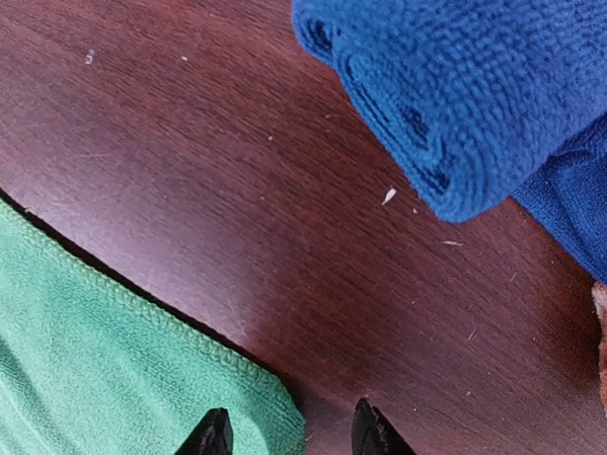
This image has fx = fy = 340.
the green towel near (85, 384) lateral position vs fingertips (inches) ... left 3.1
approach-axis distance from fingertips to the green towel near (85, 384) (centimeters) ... 1.4
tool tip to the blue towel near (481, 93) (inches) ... 3.7
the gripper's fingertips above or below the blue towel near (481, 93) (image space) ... below
